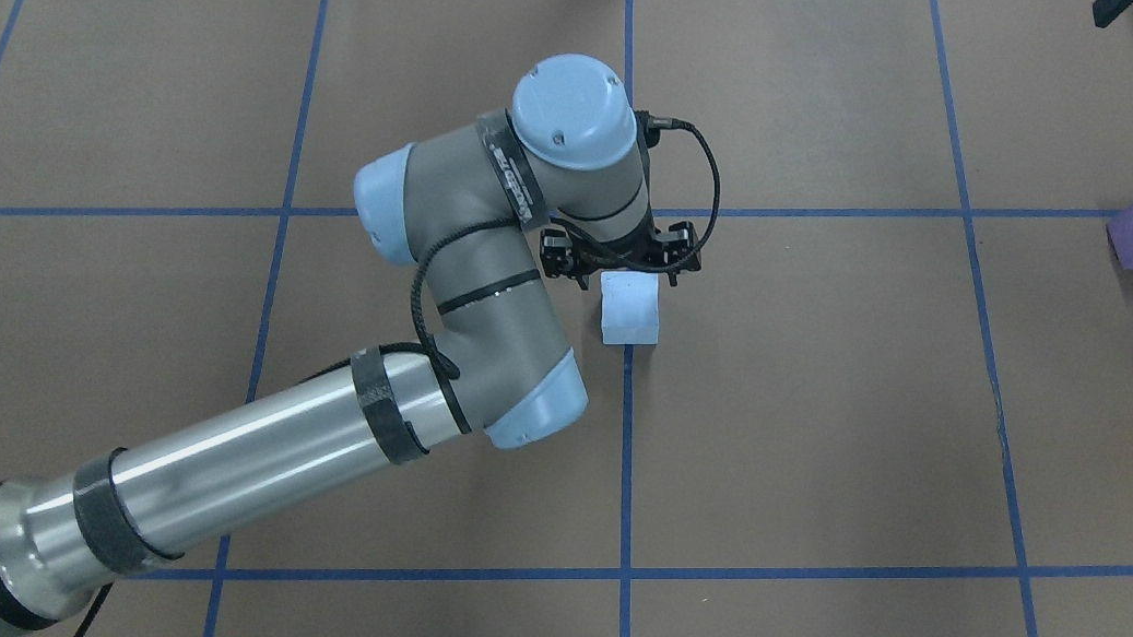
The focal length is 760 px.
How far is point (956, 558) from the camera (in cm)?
76.7
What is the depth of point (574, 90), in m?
0.488
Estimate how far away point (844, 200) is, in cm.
90.6
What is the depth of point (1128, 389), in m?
0.829
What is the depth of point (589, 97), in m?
0.484
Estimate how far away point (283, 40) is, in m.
0.978
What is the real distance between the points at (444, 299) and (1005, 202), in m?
0.695
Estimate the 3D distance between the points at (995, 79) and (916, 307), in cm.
34.4
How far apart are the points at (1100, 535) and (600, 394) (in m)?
0.532
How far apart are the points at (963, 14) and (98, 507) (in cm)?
105.8
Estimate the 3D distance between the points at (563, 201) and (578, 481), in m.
0.359
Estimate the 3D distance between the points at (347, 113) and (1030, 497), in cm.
89.3
